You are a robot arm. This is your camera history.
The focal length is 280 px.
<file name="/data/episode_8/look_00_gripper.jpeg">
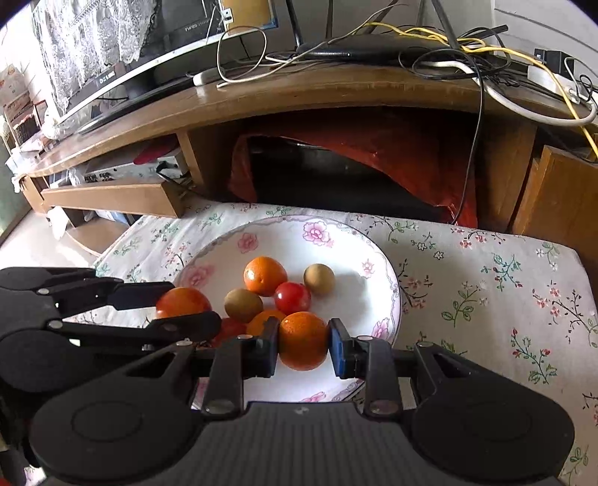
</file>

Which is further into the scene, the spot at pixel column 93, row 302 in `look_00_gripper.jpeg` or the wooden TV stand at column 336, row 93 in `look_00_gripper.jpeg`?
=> wooden TV stand at column 336, row 93 in `look_00_gripper.jpeg`
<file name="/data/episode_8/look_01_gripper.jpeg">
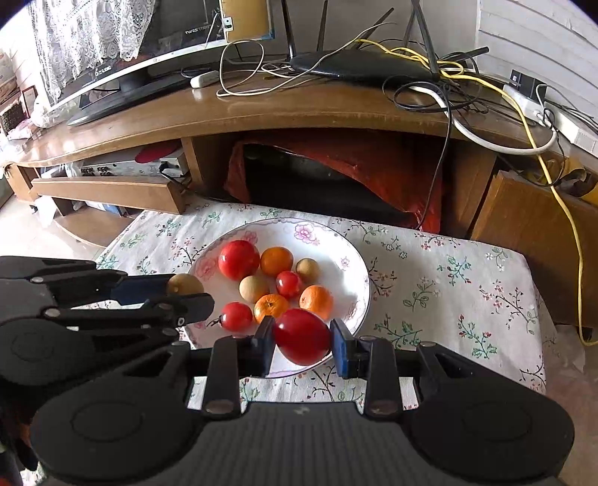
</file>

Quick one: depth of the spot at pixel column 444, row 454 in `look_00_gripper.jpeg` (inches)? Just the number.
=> 1.5
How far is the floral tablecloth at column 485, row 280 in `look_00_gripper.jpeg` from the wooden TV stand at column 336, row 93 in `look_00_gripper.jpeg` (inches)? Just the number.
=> 8.4
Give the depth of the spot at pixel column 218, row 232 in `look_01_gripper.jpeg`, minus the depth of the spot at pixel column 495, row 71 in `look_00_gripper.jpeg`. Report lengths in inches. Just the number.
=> 7.4
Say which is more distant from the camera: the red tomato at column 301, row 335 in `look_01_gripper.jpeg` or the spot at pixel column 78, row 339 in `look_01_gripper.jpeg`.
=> red tomato at column 301, row 335 in `look_01_gripper.jpeg`
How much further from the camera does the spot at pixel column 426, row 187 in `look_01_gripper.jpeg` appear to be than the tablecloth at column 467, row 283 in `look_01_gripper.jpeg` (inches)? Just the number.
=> 5.7
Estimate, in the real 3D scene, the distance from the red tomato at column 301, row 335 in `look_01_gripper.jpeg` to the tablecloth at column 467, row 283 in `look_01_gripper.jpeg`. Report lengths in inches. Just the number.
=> 9.1
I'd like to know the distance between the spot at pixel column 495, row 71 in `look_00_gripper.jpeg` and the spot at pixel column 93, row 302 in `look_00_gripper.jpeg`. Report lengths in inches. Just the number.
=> 15.5
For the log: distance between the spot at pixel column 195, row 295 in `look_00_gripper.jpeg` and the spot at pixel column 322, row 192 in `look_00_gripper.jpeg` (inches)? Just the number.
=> 9.8
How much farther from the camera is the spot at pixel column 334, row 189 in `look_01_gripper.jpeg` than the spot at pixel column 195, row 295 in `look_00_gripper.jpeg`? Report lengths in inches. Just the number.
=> 9.9
